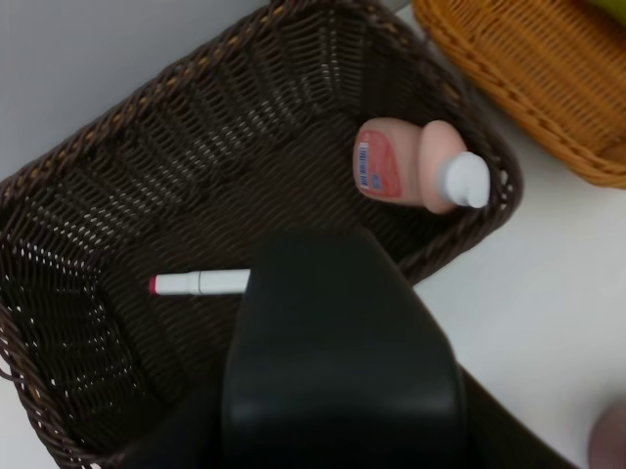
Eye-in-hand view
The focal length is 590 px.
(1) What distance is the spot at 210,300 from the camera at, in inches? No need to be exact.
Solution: 17 inches or so.
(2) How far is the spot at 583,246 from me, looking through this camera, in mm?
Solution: The camera is 395 millimeters from the spot at 583,246.
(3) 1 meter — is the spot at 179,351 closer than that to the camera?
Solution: Yes.
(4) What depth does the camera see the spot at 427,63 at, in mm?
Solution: It's roughly 340 millimeters from the lens.
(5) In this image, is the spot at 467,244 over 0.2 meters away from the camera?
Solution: Yes.
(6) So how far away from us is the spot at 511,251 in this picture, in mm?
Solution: 401 millimeters.
